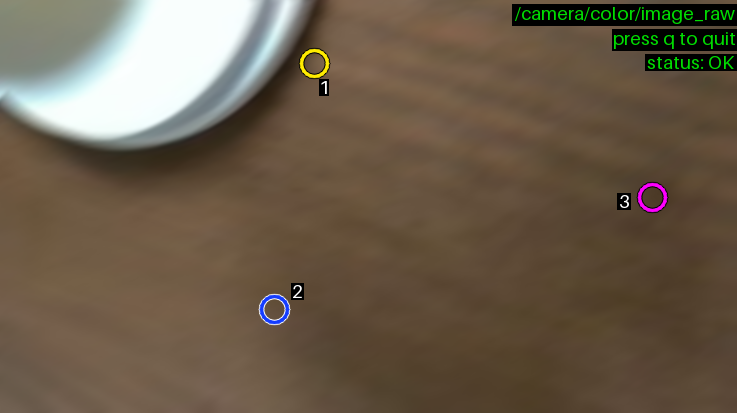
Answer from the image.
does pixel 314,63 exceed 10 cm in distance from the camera Yes.
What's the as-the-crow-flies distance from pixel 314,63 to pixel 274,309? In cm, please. They're about 9.1 cm apart.
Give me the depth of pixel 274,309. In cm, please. It's about 31.9 cm away.
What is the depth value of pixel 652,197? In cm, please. About 26.5 cm.
